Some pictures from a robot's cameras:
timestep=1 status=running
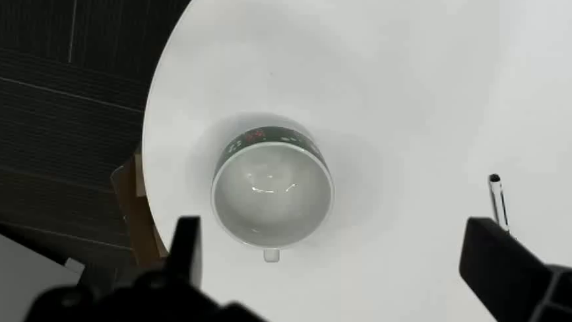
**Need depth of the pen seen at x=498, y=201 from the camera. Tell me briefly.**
58.9 centimetres.

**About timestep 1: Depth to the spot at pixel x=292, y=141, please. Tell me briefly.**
Somewhere near 46.7 centimetres.

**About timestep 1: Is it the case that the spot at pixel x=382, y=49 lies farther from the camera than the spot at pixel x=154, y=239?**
No

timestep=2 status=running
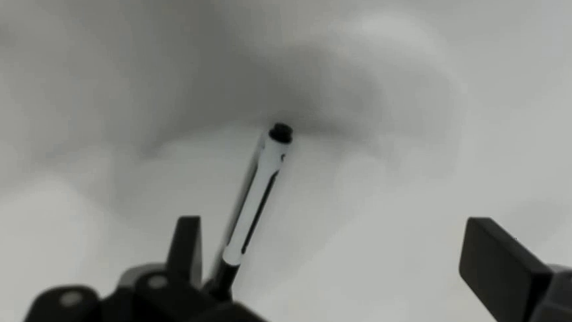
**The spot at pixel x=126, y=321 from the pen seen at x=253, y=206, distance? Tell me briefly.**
Roughly 12.2 centimetres.

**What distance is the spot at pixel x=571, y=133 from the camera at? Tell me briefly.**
Depth: 23.3 centimetres.

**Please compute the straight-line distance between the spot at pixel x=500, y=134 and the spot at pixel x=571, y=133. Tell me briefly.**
I'd say 3.3 centimetres.

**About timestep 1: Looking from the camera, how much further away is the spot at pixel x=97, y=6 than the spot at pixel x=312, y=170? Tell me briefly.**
About 58.9 centimetres further away.

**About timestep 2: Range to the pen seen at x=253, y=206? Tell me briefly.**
It's roughly 22.6 centimetres from the lens.

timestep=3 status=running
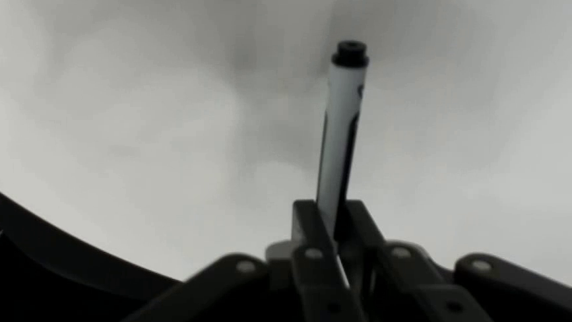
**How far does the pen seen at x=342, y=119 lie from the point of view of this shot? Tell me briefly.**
It's roughly 15.2 centimetres from the lens.

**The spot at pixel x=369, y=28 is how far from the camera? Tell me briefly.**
Close to 23.4 centimetres.

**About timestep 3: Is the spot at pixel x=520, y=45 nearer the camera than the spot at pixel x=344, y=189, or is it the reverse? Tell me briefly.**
The closer one is the spot at pixel x=344, y=189.

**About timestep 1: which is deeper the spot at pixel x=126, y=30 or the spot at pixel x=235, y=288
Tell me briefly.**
That's the spot at pixel x=126, y=30.

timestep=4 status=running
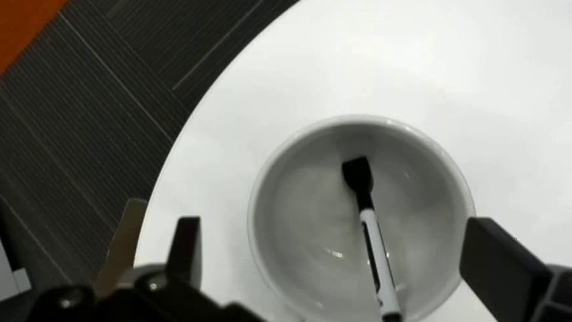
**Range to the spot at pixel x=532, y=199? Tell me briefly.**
The camera is 33.1 centimetres from the spot at pixel x=532, y=199.

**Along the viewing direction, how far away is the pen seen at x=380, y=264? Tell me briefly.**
I'd say 29.1 centimetres.

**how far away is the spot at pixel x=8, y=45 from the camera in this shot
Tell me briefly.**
Its depth is about 114.4 centimetres.

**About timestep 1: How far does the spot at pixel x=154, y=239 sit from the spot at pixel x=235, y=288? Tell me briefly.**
Looks like 54.5 centimetres.

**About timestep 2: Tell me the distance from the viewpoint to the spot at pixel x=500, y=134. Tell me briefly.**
Estimated at 22.7 centimetres.

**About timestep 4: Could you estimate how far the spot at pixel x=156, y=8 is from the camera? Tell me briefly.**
Close to 108.6 centimetres.

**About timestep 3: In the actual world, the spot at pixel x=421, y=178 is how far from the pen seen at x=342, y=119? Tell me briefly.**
Roughly 15.1 centimetres in a straight line.

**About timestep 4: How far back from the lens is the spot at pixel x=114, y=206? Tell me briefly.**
Somewhere near 108.3 centimetres.

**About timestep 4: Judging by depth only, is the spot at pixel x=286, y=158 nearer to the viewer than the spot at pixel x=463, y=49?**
Yes

